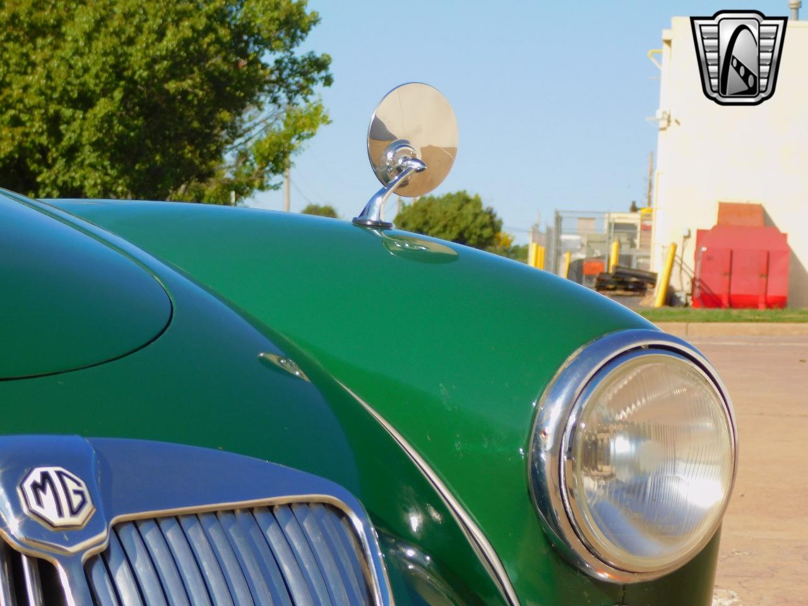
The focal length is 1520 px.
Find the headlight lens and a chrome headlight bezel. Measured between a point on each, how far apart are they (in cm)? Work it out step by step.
Headlight lens: at (632, 456), depth: about 120.6 cm
Chrome headlight bezel: at (560, 434), depth: about 120.1 cm
Offset across the image: about 6.1 cm
Depth offset = 120.6 - 120.1 = 0.5 cm
Straight-line distance = sqrt(offset across the image^2 + depth offset^2) = sqrt(6.1^2 + 0.5^2) = 6.1 cm
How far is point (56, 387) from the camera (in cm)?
115.0
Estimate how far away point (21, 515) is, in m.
1.117
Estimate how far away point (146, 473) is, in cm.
113.8
